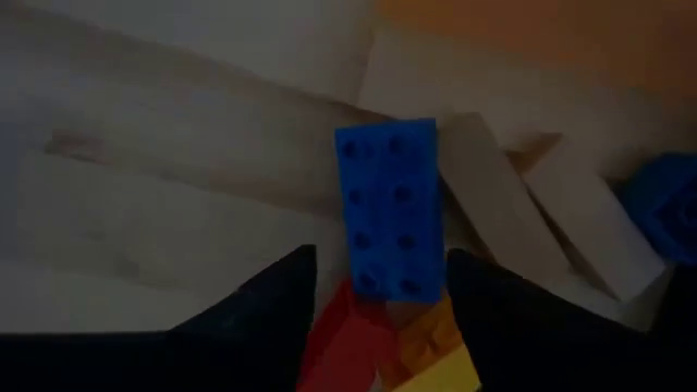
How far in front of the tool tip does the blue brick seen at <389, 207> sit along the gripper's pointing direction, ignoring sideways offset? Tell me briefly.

About 2.0 centimeters, forward only.

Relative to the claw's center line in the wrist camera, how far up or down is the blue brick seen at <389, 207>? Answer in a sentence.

That's 0.9 centimeters up, gripper frame.

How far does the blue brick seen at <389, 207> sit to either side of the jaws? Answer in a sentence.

It's 0.2 centimeters right.

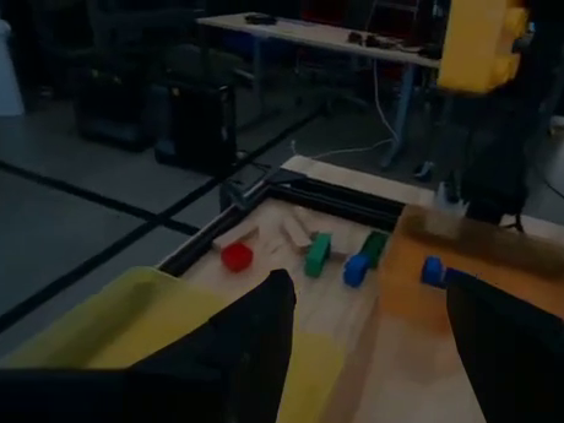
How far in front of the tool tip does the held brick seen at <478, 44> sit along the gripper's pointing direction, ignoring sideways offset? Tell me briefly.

About 6.4 centimeters, forward only.

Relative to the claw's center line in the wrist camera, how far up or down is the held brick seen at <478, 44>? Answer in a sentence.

That's 6.8 centimeters up, gripper frame.

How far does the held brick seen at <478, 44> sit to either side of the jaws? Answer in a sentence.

It's 4.1 centimeters right.

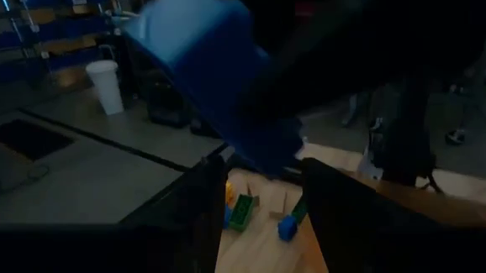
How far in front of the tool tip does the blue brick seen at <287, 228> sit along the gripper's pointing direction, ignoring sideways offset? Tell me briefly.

About 28.6 centimeters, forward only.

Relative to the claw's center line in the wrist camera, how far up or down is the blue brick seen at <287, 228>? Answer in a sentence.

That's 27.8 centimeters down, gripper frame.

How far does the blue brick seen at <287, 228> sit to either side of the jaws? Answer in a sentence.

It's 6.5 centimeters right.

